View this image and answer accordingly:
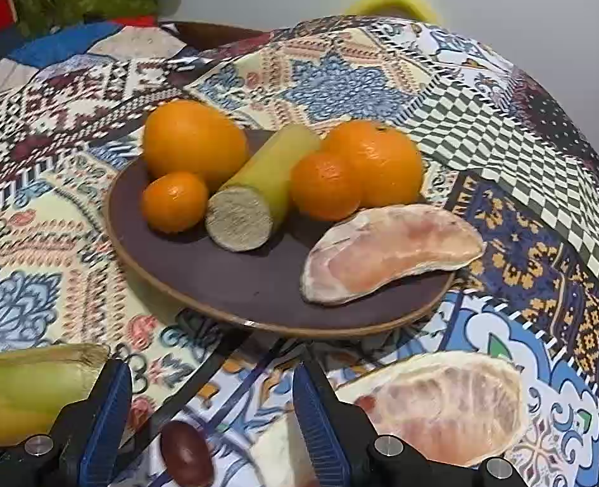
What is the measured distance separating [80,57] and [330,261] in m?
0.861

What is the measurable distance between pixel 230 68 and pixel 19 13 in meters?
1.485

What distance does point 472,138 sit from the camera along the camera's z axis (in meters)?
0.341

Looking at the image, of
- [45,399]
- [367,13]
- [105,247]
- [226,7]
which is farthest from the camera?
[226,7]

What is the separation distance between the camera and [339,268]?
174mm

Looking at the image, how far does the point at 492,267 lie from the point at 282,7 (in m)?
1.377

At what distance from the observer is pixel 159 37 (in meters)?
0.795

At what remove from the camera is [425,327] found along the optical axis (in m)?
0.177

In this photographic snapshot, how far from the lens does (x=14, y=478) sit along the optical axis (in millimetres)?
50

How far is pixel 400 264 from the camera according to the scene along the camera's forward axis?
184mm

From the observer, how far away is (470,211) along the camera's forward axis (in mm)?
245

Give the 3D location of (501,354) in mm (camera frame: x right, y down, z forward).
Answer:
(103, 50, 170)

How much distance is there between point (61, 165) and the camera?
21.0 centimetres

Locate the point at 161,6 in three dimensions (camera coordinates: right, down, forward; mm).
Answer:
(-524, -1046, 1399)

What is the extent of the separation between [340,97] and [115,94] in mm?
207

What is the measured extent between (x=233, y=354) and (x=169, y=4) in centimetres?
170.0

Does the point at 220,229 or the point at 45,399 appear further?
the point at 220,229

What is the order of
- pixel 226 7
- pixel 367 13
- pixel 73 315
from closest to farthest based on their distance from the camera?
pixel 73 315
pixel 367 13
pixel 226 7

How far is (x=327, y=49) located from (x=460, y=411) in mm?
371

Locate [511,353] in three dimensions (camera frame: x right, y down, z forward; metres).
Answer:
(0.110, 0.051, 0.172)

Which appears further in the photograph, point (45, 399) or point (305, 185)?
point (305, 185)

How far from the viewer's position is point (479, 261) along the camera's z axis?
216 millimetres

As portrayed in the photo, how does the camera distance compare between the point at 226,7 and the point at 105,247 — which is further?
the point at 226,7
